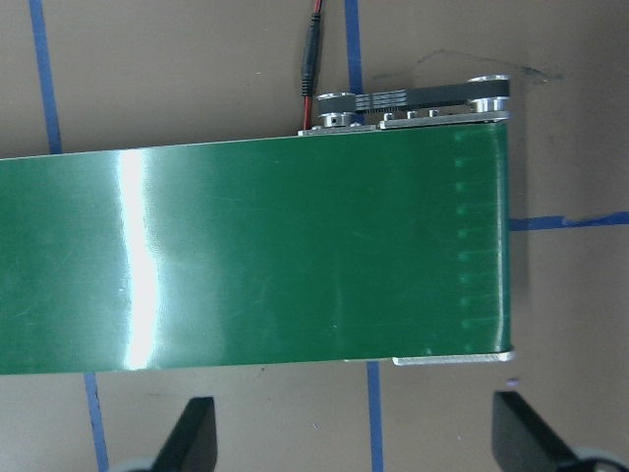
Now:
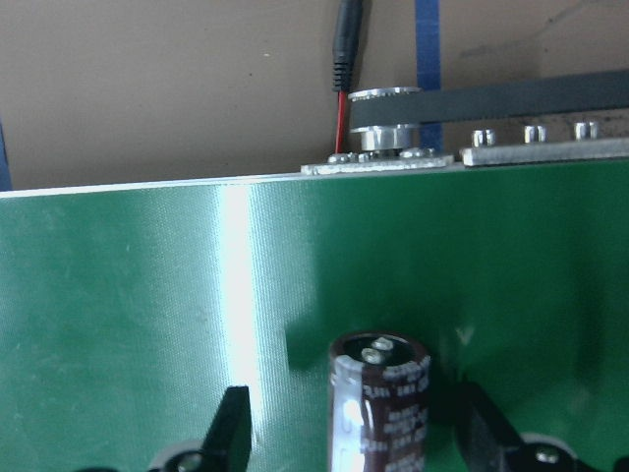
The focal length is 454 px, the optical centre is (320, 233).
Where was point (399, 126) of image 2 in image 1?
[345, 113]
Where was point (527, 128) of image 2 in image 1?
[408, 112]
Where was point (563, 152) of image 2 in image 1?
[424, 122]
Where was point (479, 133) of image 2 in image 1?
[386, 114]
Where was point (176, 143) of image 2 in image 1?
[196, 127]
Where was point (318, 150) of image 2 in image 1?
[292, 131]
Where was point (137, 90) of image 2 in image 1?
[168, 92]
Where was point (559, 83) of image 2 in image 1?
[421, 91]
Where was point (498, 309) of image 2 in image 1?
[399, 200]
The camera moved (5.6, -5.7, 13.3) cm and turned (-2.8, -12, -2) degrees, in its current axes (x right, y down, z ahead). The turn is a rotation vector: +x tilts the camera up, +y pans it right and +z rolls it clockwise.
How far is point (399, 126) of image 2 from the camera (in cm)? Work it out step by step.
Match in image 1: (345, 113)
Lens distortion: small
Without the rotation = (345, 113) rotated by (2.8, 12, 2) degrees = (449, 87)
Shift in x = 449 - 399 = 50 px
Pixels from centre = 449 - 320 = 129 px
Depth = (focal length * move right - pixels from centre * move ahead) / shift = (454 * 5.6 - 129 * 13.3) / 50 = (2542.4 - 1715.7) / 50 = 826.7 / 50 = 16.5 cm
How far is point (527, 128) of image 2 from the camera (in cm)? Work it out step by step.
Match in image 1: (408, 112)
Lens distortion: small
Without the rotation = (408, 112) rotated by (2.8, 12, 2) degrees = (520, 84)
Shift in y = 84 - 128 = -44 px
Pixels from centre = 84 - 233 = -149 px
Depth = (focal length * move down - pixels from centre * move ahead) / shift = (454 * (-5.7) - (-149) * 13.3) / (-44) = (-2587.8 - (-1981.7)) / (-44) = -606.1 / (-44) = 13.8 cm
